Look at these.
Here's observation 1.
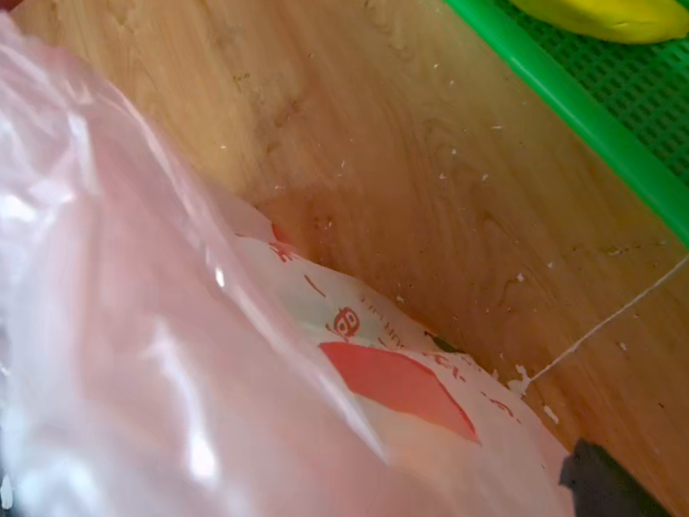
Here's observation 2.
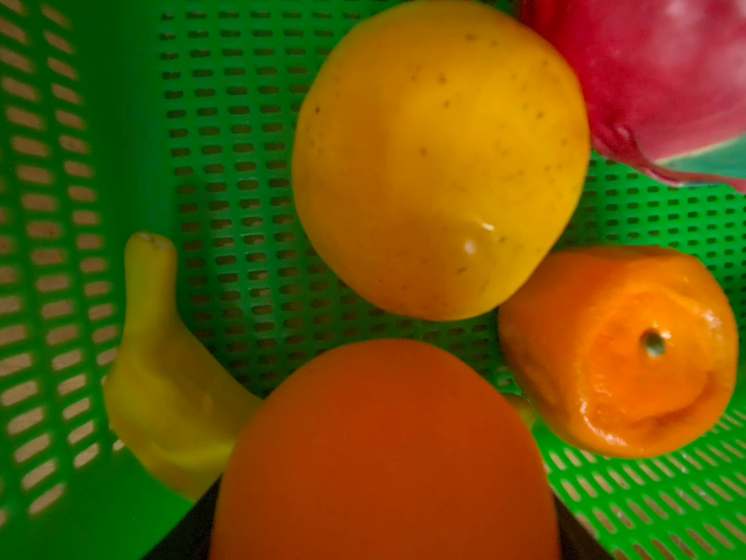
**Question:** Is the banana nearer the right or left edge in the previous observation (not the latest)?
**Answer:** Right

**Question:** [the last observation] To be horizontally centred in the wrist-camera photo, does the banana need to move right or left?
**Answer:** Right

